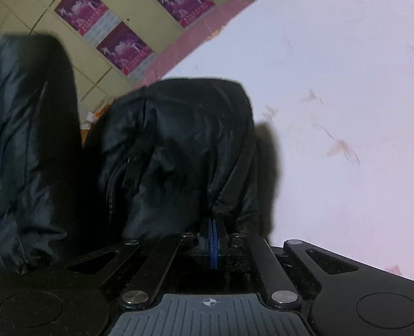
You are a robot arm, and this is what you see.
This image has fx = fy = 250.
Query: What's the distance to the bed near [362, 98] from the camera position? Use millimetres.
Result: Approximately 207 millimetres.
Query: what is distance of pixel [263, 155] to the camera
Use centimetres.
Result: Approximately 25.7 centimetres.
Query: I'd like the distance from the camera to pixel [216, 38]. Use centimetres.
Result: Approximately 53.1 centimetres.
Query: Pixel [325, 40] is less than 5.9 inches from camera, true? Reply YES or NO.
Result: NO.
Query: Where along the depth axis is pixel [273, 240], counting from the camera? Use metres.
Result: Approximately 0.202 metres.
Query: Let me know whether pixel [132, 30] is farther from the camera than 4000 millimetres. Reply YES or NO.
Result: NO.
